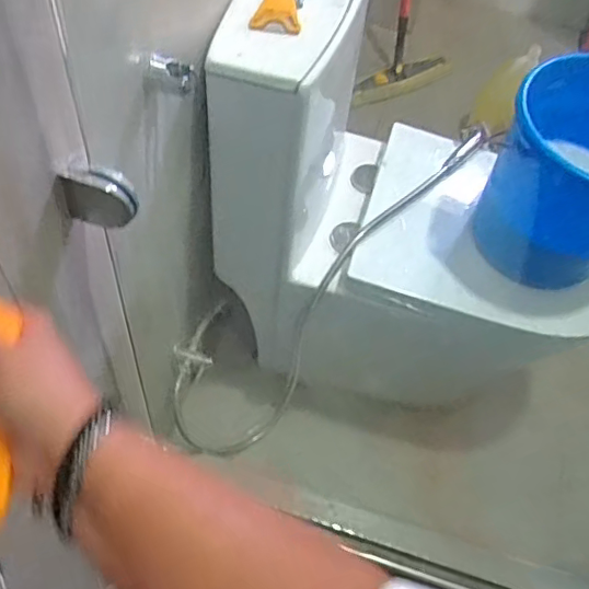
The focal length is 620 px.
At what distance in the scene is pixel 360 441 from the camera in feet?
4.252

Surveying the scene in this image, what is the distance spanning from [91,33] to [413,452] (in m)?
1.023

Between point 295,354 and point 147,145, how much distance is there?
0.568 meters

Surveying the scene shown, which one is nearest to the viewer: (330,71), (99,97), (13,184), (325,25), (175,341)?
(13,184)

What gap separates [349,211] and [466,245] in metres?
0.203

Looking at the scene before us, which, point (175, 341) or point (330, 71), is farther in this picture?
point (175, 341)

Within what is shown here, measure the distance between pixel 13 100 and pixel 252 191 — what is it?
49.3 cm

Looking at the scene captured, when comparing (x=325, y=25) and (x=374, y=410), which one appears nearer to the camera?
(x=325, y=25)

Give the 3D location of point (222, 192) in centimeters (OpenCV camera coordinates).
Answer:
(-10.4, -14.7, 89.7)

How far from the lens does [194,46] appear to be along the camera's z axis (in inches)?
28.03

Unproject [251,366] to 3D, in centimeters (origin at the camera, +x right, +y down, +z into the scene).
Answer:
(-9.1, 15.0, 128.8)

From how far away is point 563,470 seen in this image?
1188mm

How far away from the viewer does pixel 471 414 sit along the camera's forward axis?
1.214 meters

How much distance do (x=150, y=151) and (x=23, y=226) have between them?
0.799 ft

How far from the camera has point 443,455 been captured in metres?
1.261

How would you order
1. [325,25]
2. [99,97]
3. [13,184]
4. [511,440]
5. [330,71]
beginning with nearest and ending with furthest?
[13,184], [99,97], [325,25], [330,71], [511,440]

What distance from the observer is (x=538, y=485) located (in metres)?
1.203

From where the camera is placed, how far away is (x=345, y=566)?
289 millimetres

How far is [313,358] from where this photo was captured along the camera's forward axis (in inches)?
49.72

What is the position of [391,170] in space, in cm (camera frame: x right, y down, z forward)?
(16.7, -21.5, 109.3)

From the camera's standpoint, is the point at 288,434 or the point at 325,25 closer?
the point at 325,25

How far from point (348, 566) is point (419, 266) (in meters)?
0.745

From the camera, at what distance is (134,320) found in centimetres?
82.1
